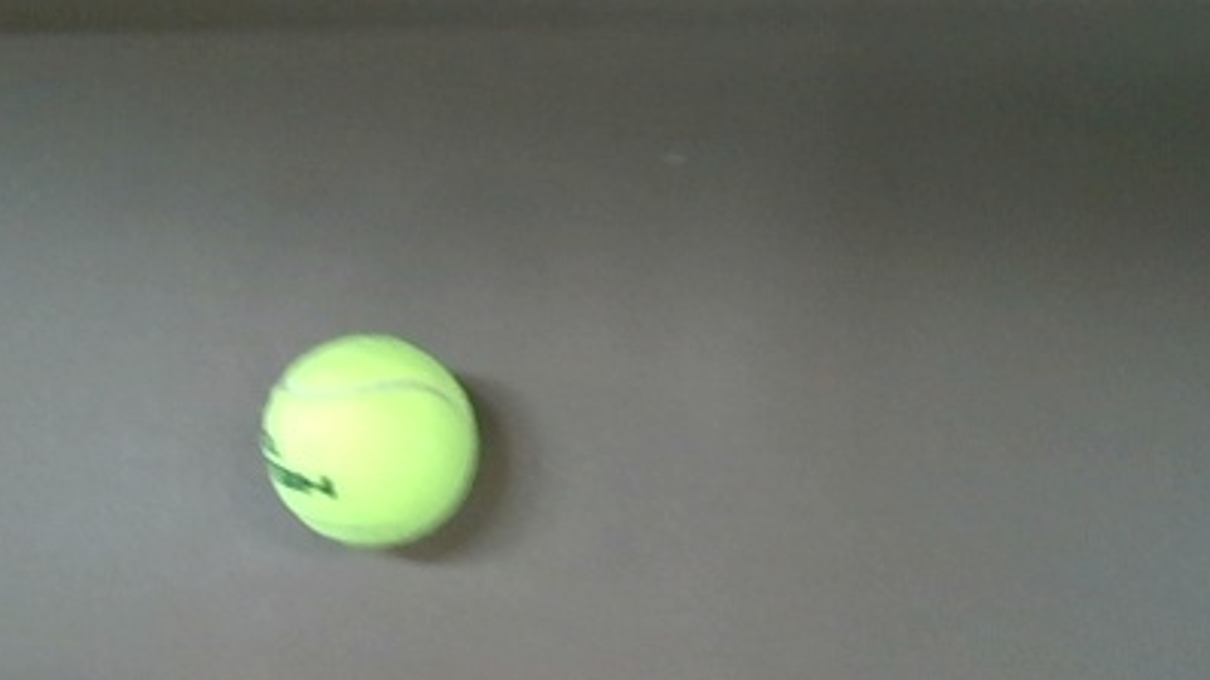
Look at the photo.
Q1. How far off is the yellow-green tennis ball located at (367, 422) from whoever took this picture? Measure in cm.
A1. 35.5 centimeters

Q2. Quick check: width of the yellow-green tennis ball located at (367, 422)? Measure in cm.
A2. 6.6 centimeters

